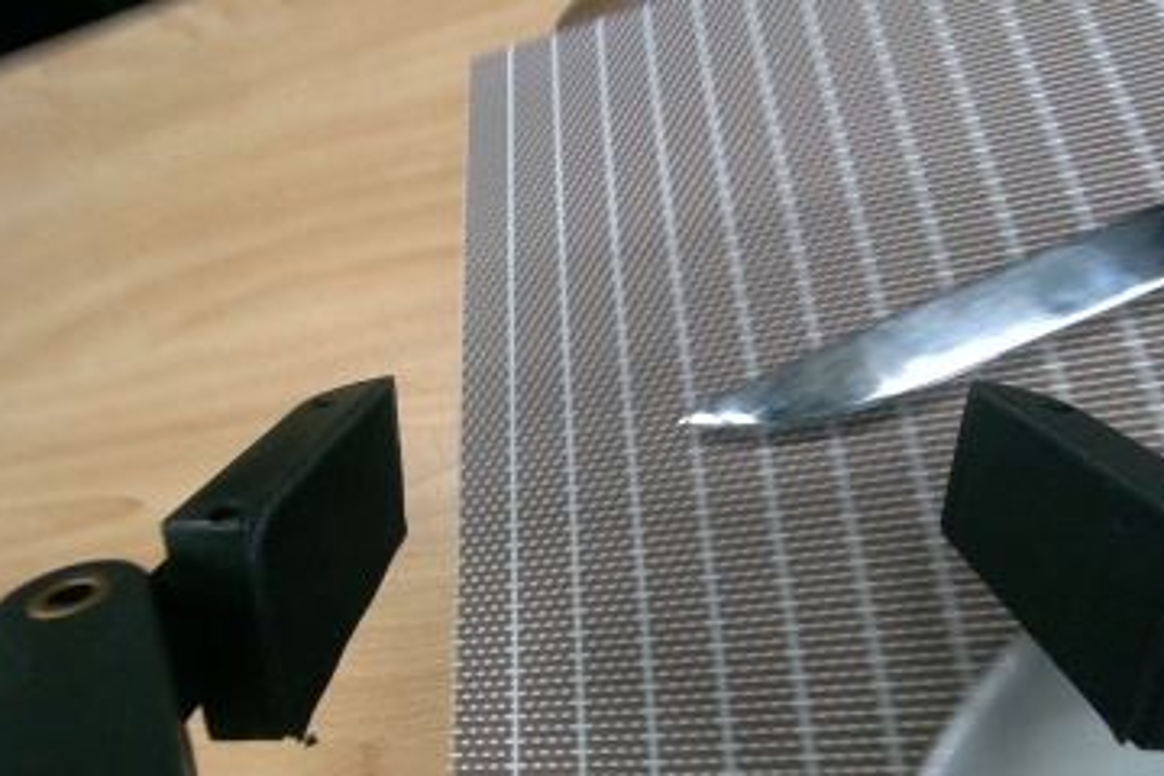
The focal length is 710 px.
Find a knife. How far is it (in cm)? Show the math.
Position in the image: (987, 318)
Edges: (979, 283), (1008, 352)
Size in pixels = sqrt((1008 - 979)^2 + (352 - 283)^2) = 75 px
True size ≈ 1.4 cm
Depth = focal length * true size / size in pixels = 710 * 1.4 / 75 = 13.3 cm
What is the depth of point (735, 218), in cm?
15.1
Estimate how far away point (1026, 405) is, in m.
0.081
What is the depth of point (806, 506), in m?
0.126
